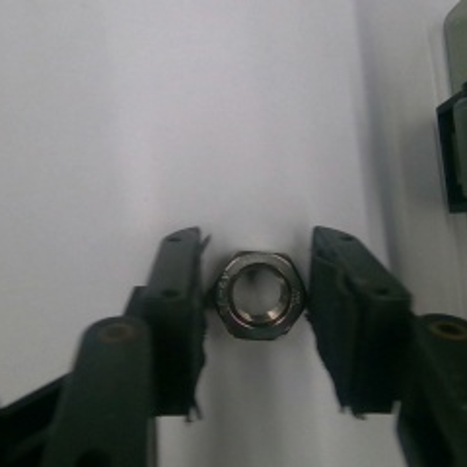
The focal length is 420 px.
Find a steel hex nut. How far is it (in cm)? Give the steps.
Position in the image: (255, 325)
Endpoints: (215, 295), (304, 295)
Size in pixels = 304 - 215 = 89 px
Physical size: about 2.1 cm
Depth = focal length * physical size / size in pixels = 420 * 2.1 / 89 = 9.9 cm
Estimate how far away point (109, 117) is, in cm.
11.1
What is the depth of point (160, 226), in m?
0.111
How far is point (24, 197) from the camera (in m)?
0.111
